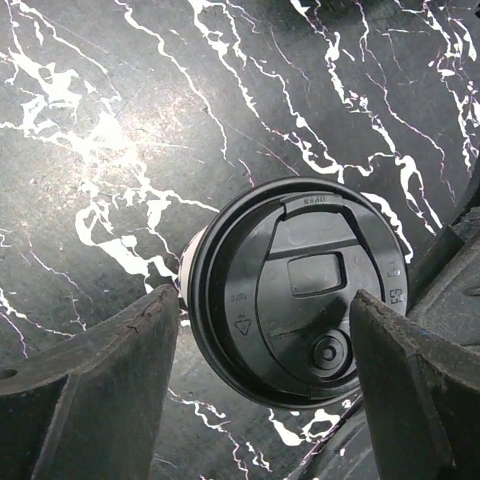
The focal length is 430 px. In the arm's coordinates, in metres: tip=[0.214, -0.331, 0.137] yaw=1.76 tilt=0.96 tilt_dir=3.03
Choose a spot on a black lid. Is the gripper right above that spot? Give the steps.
Black lid: at (299, 247)
Spot straight below the gripper: (262, 295)
Error right in the picture ≈ 0.012 m
Error up in the picture ≈ 0.017 m
Picture right, in the arm's axes = (cos(yaw), sin(yaw)) = (cos(1.76), sin(1.76)) = (-0.188, 0.982)
Picture up, in the arm's axes = (-sin(yaw), cos(yaw)) = (-0.982, -0.188)
Move = error right × picture right + error up × picture up = 0.012 × (-0.188, 0.982) + 0.017 × (-0.982, -0.188) = (-0.019, 0.009) m
New position = tip + move = (0.214, -0.331) + (-0.019, 0.009) = (0.195, -0.322) m
Distance to move = √((-0.019)² + 0.009²) = 0.021 m
Lined up (within 0.02 m)? 0.021 ≥ 0.02, so no
